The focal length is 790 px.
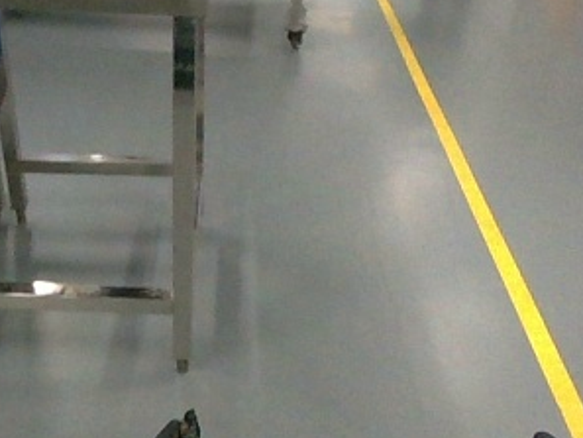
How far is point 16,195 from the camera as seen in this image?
204.0 centimetres

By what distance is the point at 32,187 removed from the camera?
2.27m

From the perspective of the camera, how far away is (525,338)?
182.6 centimetres

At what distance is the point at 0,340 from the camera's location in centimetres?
166.8

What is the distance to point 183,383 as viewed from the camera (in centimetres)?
159.6

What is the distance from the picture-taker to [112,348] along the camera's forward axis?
1.68 metres

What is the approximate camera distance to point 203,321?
5.863 feet

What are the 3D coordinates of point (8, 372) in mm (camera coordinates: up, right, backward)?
(-316, -581, -1584)

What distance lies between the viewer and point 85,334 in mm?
1710

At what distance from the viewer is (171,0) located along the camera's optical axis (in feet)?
4.00
